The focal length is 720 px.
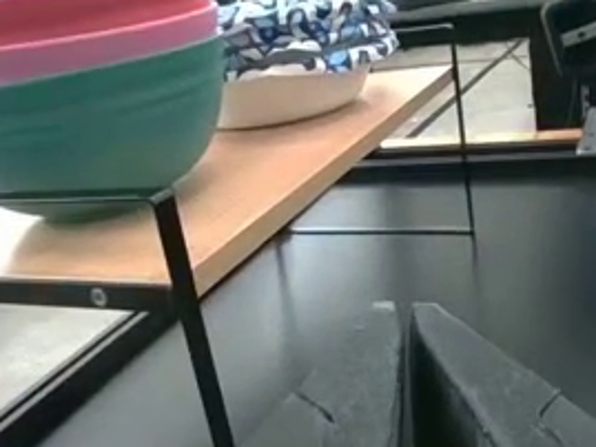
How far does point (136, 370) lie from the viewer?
0.521m

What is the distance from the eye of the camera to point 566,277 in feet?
1.733

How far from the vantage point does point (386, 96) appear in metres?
0.507

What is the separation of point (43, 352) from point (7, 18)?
240.0 centimetres

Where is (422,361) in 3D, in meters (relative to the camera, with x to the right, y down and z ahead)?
(0.015, 0.017, 0.088)

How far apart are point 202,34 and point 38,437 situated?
28.7 centimetres

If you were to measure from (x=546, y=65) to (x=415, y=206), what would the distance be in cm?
52.7

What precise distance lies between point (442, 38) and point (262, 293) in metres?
0.733

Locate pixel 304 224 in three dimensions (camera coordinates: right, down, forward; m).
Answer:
(0.008, 0.001, 0.730)

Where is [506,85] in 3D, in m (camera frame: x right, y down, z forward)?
(0.369, -0.245, 1.246)

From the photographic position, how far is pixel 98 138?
1.007ft

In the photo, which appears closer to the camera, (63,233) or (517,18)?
(63,233)

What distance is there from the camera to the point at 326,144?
1.328 feet

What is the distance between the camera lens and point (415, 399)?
9.2 cm

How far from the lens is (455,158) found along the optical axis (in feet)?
2.695

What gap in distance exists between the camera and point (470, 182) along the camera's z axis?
30.03 inches

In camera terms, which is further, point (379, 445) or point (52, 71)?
point (52, 71)

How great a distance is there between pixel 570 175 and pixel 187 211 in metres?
0.513

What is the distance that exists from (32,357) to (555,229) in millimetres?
2222

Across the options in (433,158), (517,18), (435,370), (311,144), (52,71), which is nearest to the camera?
(435,370)

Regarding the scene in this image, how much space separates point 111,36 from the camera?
292 millimetres

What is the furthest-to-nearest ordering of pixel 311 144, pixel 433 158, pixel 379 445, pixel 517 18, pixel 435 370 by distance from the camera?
pixel 517 18 → pixel 433 158 → pixel 311 144 → pixel 435 370 → pixel 379 445

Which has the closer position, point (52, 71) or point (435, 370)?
point (435, 370)
